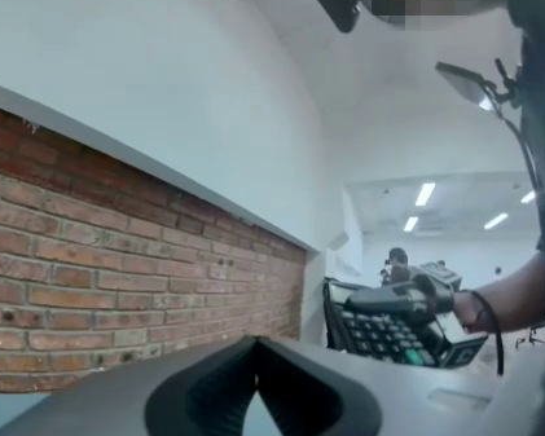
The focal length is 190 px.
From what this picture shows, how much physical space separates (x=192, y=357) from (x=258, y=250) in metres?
1.032

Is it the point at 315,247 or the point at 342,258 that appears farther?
the point at 342,258

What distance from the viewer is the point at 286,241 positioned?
1.446 metres

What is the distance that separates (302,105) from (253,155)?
1150 millimetres

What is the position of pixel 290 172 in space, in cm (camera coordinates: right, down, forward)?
(11.5, -28.6, 124.4)

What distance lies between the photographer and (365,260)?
18.425 feet

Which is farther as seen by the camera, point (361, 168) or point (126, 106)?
point (361, 168)

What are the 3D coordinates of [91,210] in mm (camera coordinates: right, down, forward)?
(-474, -35, 398)

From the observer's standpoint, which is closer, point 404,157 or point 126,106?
point 126,106

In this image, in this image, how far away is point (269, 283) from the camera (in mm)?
1177

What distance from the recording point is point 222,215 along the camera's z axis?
858 millimetres

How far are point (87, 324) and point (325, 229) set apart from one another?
5.702ft

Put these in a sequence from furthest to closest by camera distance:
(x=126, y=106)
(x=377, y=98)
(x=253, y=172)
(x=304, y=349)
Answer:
(x=377, y=98)
(x=253, y=172)
(x=126, y=106)
(x=304, y=349)

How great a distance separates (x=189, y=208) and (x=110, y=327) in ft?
1.582

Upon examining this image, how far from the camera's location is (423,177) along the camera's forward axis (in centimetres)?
157.8

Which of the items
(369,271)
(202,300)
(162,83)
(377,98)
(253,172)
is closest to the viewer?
(162,83)

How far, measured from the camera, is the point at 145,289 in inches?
19.86

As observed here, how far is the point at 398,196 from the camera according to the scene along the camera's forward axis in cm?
368.4

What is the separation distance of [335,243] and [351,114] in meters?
1.484

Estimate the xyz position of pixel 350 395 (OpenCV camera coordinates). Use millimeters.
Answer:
(27, 57, 48)

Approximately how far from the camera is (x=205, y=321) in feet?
2.266

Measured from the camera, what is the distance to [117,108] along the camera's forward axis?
0.364 metres

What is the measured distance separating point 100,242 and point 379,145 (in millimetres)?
2237
